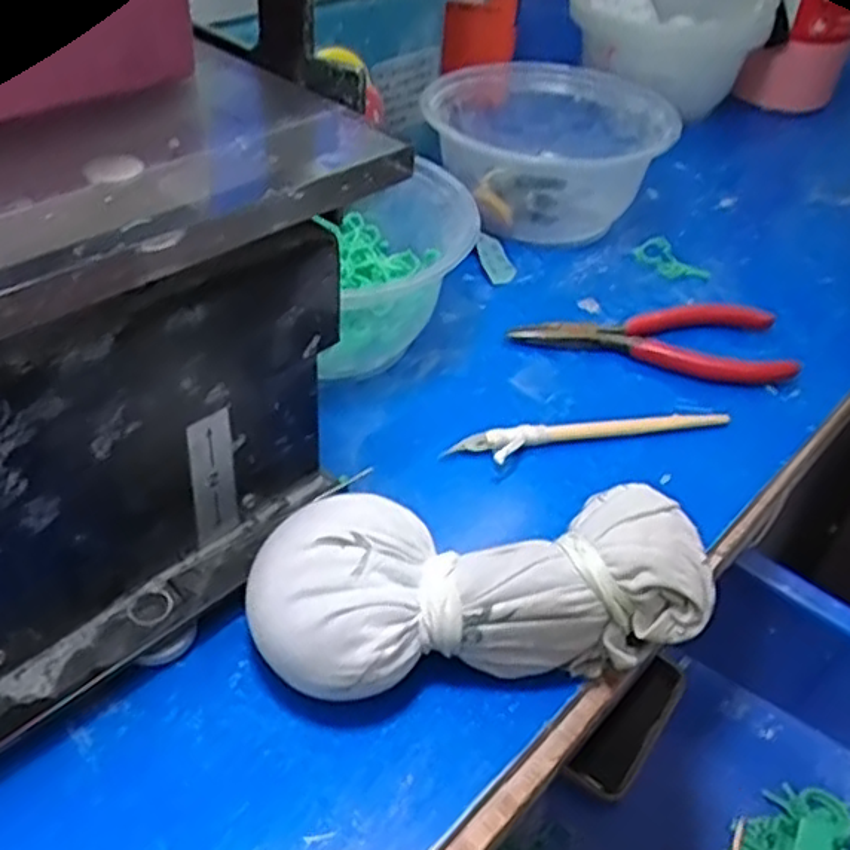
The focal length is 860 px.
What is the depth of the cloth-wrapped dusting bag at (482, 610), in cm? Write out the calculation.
Edges: (246, 601), (715, 586)
Real size across the line of sight: about 14.5 cm
Size in the image = sqrt((715 - 246)^2 + (601 - 586)^2) = 469 px
Distance from the camera = focal length * real size / size in the image = 860 * 14.5 / 469 = 26.6 cm
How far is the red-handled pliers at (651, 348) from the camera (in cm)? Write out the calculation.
Edges: (507, 337), (796, 362)
Real size across the line of sight: about 13.2 cm
Size in the image = sqrt((796 - 507)^2 + (362 - 337)^2) = 290 px
Distance from the camera = focal length * real size / size in the image = 860 * 13.2 / 290 = 39.1 cm
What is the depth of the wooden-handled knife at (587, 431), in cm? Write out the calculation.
Edges: (445, 456), (729, 415)
Real size across the line of sight: about 11.6 cm
Size in the image = sqrt((729 - 445)^2 + (456 - 415)^2) = 287 px
Distance from the camera = focal length * real size / size in the image = 860 * 11.6 / 287 = 34.8 cm
